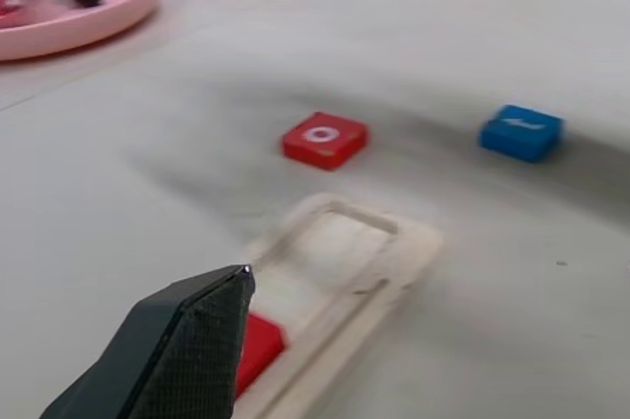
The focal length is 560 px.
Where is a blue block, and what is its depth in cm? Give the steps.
Pixel: (525, 135)
Edge pixels: (487, 124), (559, 144)
Apparent size = sqrt((559 - 487)**2 + (144 - 124)**2) = 75 px
Physical size ~ 3.5 cm
Depth = focal length * physical size / apparent size = 560 * 3.5 / 75 = 26.1 cm
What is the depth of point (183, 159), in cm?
25.9
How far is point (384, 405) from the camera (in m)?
0.158
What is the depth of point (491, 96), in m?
0.307
